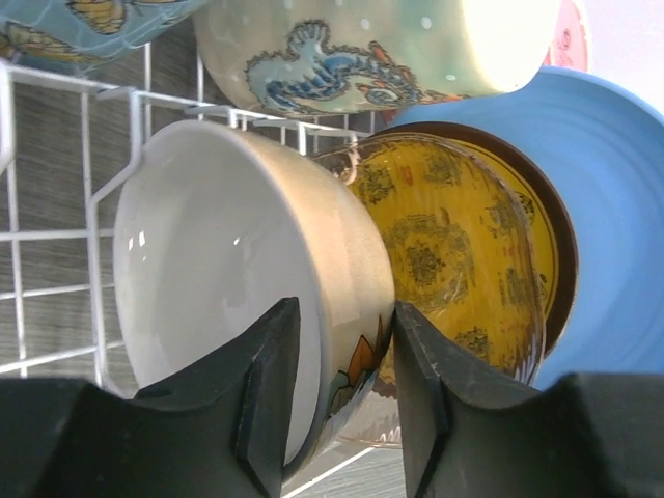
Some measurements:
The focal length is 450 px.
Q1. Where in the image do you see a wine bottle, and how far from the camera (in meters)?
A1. I don't see any wine bottle in this image.

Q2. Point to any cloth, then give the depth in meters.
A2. I can't find the cloth in this picture.

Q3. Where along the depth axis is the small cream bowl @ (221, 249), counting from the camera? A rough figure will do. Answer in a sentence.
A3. The small cream bowl @ (221, 249) sits about 0.17 m away.

